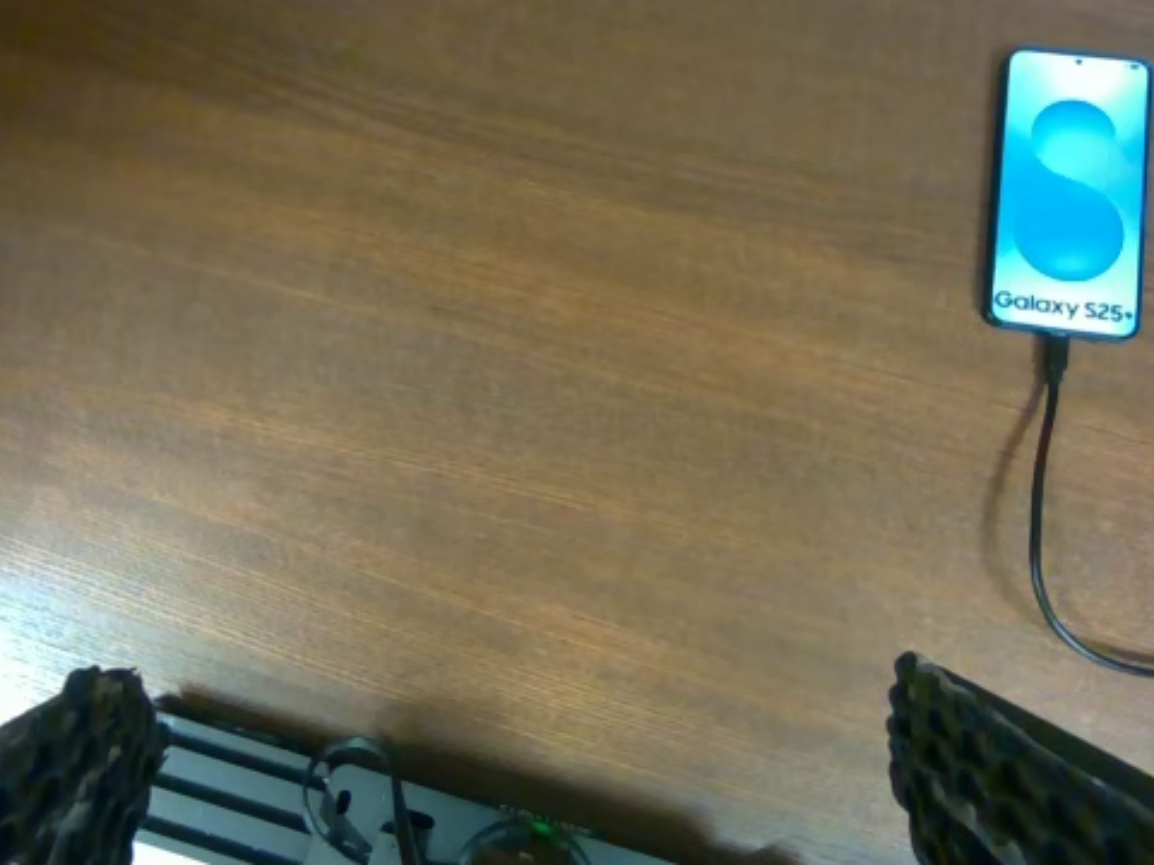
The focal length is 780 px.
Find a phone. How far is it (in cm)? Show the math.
Location: (1071, 164)
Opposite edges: (995, 190), (1144, 198)
Size in pixels = sqrt((1144 - 995)^2 + (198 - 190)^2) = 149 px
Real size ≈ 7.6 cm
Depth = focal length * real size / size in pixels = 780 * 7.6 / 149 = 39.8 cm
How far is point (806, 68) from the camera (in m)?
0.432
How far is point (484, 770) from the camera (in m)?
0.385
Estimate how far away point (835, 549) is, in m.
0.394
